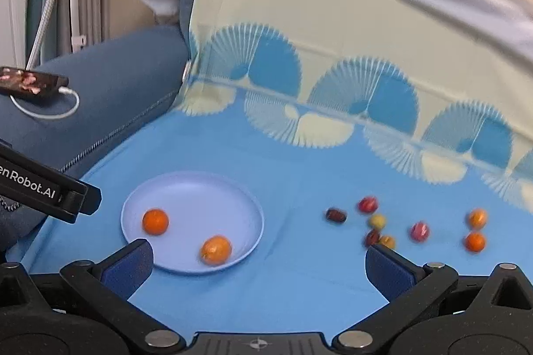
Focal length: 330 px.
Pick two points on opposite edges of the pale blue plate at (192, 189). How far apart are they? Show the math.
True size ~ 20.0 cm
Edge pixels: (119, 220), (264, 226)
Size in the image = sqrt((264 - 119)**2 + (226 - 220)**2) = 145 px
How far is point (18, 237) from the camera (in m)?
0.340
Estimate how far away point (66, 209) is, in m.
0.133
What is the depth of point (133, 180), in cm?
51.6
